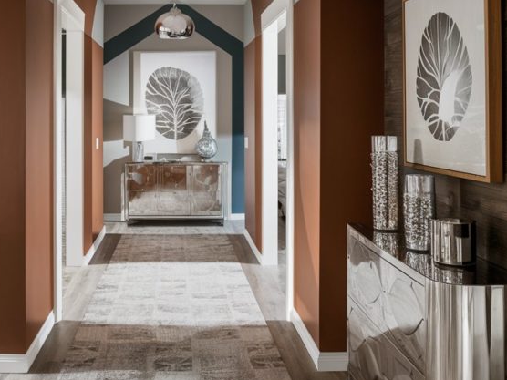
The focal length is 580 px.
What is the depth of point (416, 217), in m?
2.197
